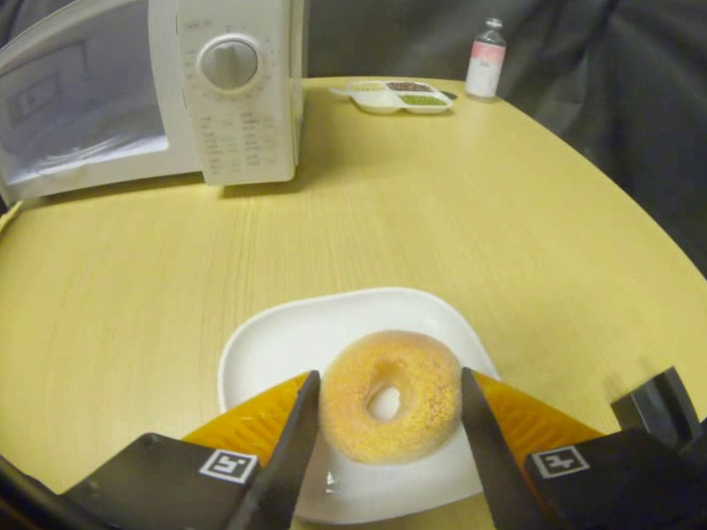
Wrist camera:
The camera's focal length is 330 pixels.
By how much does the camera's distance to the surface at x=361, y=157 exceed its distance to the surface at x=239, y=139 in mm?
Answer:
Approx. 95 millimeters.
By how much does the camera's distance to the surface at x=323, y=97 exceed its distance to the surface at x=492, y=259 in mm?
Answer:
Approx. 225 millimeters.
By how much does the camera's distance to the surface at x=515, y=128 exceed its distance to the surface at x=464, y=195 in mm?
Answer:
Approx. 130 millimeters.
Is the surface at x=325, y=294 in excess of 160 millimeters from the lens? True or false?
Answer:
True.
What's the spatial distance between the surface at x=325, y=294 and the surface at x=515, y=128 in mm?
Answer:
Approx. 422 millimeters.
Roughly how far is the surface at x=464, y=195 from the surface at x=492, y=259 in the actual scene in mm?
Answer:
Approx. 88 millimeters.
